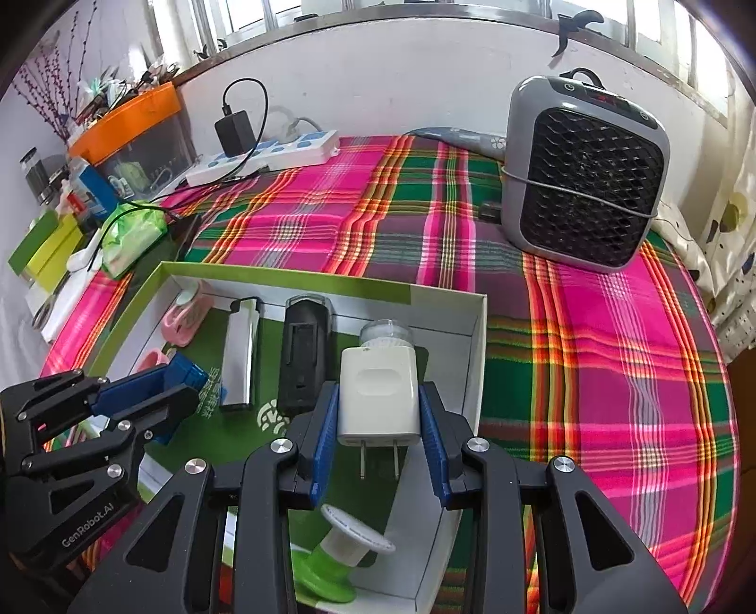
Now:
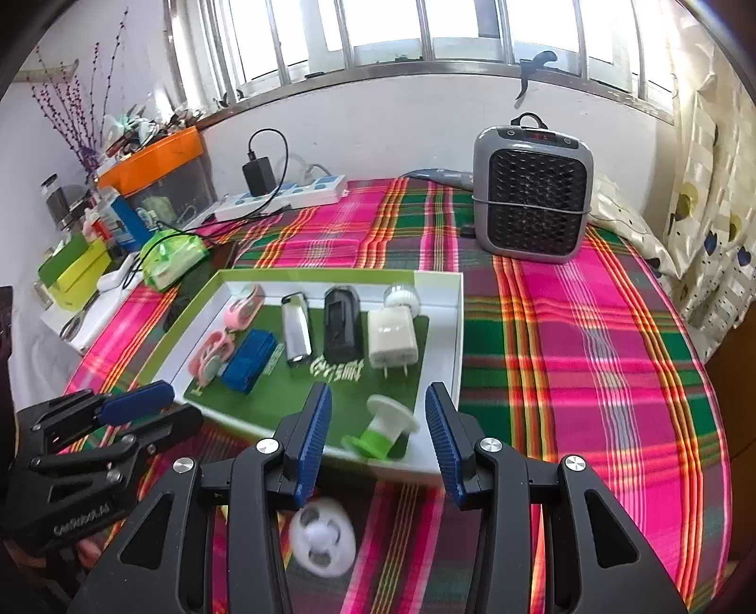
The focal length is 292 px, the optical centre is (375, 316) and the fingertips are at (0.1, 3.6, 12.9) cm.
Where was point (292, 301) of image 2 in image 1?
[242, 310]
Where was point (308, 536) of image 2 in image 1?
out of view
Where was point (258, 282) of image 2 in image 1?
[205, 279]
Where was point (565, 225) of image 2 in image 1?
[627, 229]
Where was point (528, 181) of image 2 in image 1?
[587, 160]
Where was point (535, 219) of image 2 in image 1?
[589, 215]
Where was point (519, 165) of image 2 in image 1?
[580, 135]
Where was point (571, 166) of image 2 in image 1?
[647, 151]
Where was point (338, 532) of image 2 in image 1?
out of view
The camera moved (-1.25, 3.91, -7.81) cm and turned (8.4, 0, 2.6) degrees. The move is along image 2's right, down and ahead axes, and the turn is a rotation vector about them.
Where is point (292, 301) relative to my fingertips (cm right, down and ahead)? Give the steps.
Match in image 1: (242, 310)
Lens distortion: small
Corrected for the turn = (242, 310) rotated by (-8.4, 0, -2.6) degrees = (242, 359)
Parallax in y = 359 - 301 = 58 px
Pixels from centre = 359 - 316 = 43 px
Depth = (focal length × move down - pixels from centre × move ahead) / parallax = (292 × 3.91 - 43 × (-7.81)) / 58 = (1141.72 - (-335.83)) / 58 = 1477.55 / 58 = 25.5 cm
Right of the camera ≈ -7.5 cm
Down from the camera ≈ -1.4 cm
From the fingertips = (right, down, depth) - fingertips = (-7.5, -1.4, 25.5) - (0.1, 3.6, 12.9) = (-7.6, -5.0, 12.6) cm
Would the fingertips close on that exact spot? no
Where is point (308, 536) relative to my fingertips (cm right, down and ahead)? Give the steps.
Match in image 1: out of view, so can't triangulate
Estimated depth ≈ 11.0 cm
Right of the camera ≈ -3.3 cm
Down from the camera ≈ 10.8 cm
From the fingertips = (right, down, depth) - fingertips = (-3.3, 10.8, 11.0) - (0.1, 3.6, 12.9) = (-3.4, 7.2, -1.9) cm
Would the fingertips close on that exact spot? no
